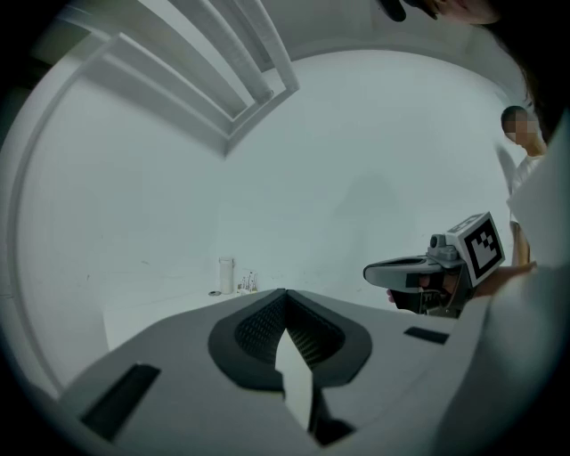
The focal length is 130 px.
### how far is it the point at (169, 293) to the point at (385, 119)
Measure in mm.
roughly 1306 millimetres

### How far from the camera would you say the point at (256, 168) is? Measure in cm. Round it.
roughly 70 centimetres

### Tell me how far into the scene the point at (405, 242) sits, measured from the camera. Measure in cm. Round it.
roughly 40 centimetres

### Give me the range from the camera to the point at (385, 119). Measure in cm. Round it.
roughly 46 centimetres

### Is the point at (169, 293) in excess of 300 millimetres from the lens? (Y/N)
Y

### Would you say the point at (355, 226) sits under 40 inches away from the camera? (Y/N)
Y

